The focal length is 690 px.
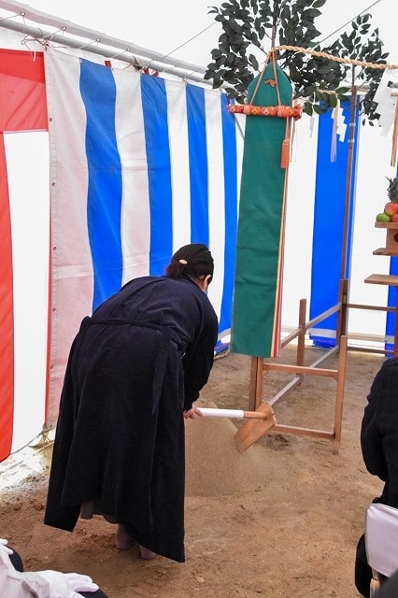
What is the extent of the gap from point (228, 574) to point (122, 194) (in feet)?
7.31

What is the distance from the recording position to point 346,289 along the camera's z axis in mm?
5668

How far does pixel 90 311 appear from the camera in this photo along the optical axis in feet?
12.2

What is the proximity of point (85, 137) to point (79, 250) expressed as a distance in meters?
0.59

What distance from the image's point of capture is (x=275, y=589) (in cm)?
248

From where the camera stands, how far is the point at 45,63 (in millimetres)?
3242

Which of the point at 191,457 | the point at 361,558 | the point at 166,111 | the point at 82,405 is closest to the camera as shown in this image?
the point at 361,558

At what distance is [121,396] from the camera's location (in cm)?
231

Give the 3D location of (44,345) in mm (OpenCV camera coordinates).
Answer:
(-779, 233, 3459)

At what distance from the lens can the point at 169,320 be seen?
2365 mm

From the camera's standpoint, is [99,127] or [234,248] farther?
[234,248]

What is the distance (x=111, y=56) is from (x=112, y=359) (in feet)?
7.19

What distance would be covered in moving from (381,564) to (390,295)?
4525mm

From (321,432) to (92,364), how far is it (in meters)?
1.81

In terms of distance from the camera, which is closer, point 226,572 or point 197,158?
point 226,572

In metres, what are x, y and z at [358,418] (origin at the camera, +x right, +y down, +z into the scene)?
(1.02, 0.77, 4.41)

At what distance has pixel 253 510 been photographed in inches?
122

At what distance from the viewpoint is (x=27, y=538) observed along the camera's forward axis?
2820mm

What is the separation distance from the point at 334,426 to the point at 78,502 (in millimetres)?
1758

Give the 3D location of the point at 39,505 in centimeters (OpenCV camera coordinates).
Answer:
(-72, 93, 309)

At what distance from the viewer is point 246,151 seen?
3576 mm

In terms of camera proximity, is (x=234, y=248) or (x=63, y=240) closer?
(x=63, y=240)

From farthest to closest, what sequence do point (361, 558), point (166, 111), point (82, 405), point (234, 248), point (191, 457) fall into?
point (234, 248) > point (166, 111) > point (191, 457) > point (82, 405) > point (361, 558)
